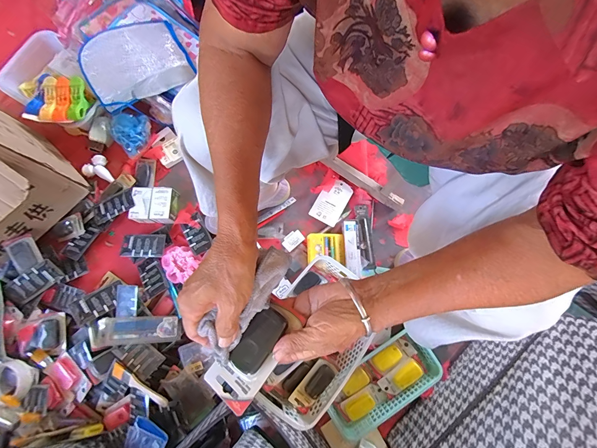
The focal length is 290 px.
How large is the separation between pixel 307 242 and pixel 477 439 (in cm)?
48.2

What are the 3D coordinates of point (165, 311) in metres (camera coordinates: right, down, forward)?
(-0.326, 0.214, 0.718)

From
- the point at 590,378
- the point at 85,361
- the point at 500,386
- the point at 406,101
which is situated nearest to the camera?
the point at 406,101

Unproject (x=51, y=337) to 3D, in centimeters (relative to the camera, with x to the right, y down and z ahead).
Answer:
(-55.4, 25.4, 65.6)

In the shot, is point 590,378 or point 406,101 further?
point 590,378

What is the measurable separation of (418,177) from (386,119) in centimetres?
24.6

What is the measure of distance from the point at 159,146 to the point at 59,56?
0.36 m

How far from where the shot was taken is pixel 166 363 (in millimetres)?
657

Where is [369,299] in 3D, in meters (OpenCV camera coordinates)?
(0.069, 0.074, 0.288)

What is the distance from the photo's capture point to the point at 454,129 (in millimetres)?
231

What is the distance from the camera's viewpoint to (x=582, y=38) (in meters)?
0.13

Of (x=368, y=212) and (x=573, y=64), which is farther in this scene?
(x=368, y=212)

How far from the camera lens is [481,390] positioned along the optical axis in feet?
1.83

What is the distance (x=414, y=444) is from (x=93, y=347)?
0.71 m

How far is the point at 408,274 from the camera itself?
0.29 meters

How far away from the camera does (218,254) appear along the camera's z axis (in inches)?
10.36

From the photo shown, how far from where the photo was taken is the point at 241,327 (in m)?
0.29

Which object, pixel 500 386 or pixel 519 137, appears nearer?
pixel 519 137

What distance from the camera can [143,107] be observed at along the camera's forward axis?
2.609 feet

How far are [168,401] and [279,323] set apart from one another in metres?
0.46

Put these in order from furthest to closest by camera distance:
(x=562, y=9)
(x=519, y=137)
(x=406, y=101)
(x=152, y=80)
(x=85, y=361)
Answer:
(x=152, y=80)
(x=85, y=361)
(x=406, y=101)
(x=519, y=137)
(x=562, y=9)

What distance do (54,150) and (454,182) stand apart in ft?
3.11

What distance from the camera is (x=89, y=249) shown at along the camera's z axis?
29.03 inches
